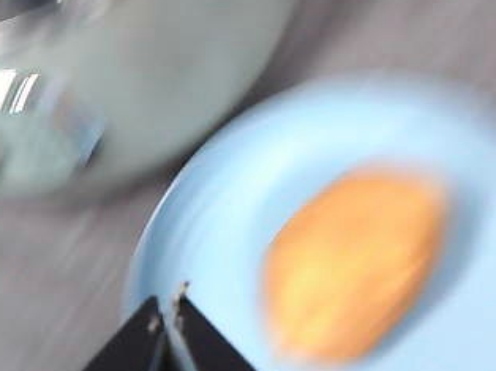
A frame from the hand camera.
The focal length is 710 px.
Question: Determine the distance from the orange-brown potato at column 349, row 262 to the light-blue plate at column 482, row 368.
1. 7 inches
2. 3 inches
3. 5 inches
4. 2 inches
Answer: 2.

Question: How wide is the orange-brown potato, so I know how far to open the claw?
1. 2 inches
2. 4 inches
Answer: 1.

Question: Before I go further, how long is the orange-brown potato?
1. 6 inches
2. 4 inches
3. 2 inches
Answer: 2.

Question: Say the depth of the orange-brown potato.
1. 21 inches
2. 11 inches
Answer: 2.

